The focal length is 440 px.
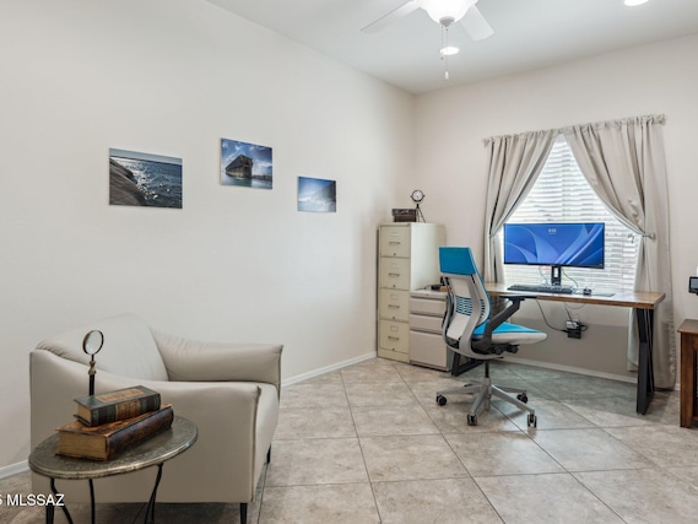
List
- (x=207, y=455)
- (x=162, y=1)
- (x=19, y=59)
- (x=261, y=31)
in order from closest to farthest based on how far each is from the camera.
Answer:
(x=207, y=455), (x=19, y=59), (x=162, y=1), (x=261, y=31)

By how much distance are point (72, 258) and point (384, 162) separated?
3.14 metres

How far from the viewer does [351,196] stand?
4.27 meters

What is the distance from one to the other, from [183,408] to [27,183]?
1566 mm

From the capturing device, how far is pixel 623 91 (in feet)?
12.3

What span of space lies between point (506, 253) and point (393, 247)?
1082 millimetres

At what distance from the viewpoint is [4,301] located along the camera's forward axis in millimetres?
2225

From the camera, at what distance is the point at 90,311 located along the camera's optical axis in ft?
8.27

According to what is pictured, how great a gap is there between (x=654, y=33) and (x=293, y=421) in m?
4.05

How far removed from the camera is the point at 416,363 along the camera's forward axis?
425 cm

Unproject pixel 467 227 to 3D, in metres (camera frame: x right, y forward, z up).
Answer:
(1.27, 4.65, 0.37)

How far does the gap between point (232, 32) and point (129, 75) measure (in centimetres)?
91

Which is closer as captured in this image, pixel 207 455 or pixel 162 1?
pixel 207 455

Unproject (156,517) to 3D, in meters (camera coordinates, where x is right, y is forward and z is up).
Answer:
(-0.84, 1.89, -1.11)

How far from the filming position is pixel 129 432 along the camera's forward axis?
133 centimetres

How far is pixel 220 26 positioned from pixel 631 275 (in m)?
3.89

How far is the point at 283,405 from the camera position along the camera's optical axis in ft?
10.5

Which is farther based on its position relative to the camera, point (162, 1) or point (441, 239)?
point (441, 239)

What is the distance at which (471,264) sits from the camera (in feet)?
9.26

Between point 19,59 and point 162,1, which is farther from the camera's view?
point 162,1

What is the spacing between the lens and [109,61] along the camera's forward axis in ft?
8.41

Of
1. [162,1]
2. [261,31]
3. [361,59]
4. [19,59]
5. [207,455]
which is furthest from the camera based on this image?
[361,59]

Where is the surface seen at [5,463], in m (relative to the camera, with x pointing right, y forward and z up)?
(-1.77, 2.24, -1.04)
